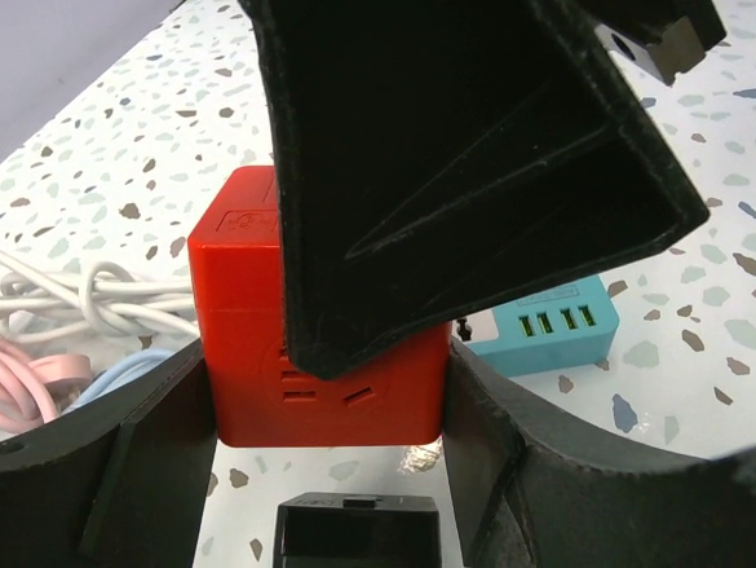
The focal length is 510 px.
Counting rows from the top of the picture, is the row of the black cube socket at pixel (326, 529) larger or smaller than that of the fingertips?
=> Larger.
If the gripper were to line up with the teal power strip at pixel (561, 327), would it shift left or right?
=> Right.
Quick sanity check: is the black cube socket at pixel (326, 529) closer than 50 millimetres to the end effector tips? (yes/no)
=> No.
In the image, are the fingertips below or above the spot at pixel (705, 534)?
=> Above.
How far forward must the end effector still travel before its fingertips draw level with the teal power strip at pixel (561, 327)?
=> 6 centimetres.
